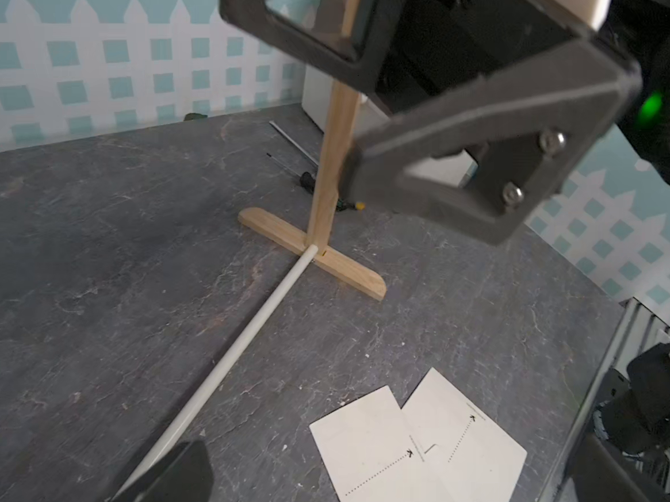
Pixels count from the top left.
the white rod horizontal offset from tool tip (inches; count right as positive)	-6.7
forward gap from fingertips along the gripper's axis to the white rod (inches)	8.0
